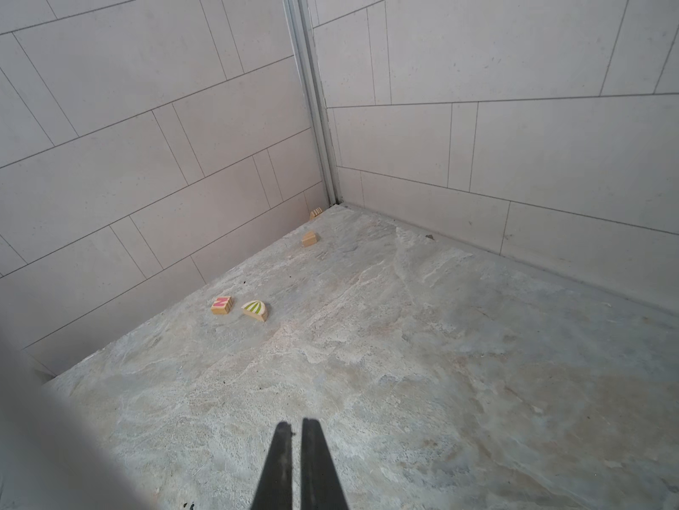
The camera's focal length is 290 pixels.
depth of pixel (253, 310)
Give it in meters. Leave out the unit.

0.450

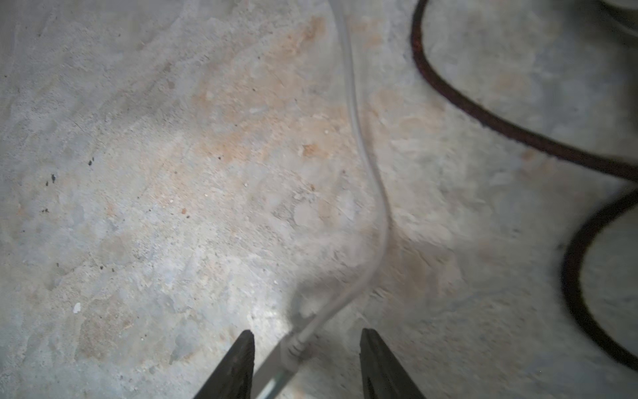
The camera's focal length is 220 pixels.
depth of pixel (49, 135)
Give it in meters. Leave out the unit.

0.192

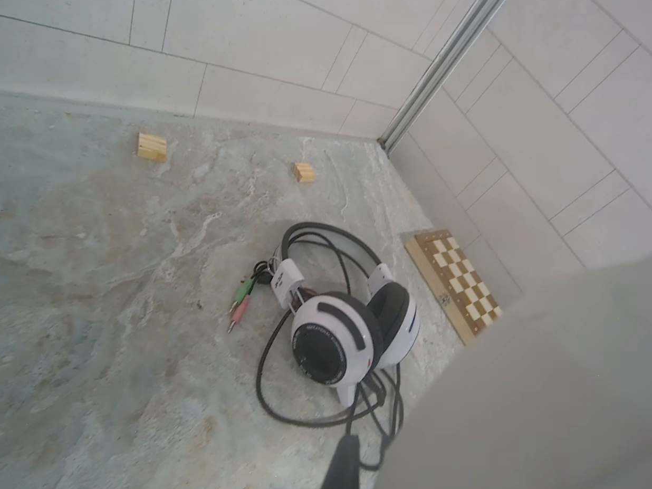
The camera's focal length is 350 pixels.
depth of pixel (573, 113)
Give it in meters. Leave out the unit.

0.585

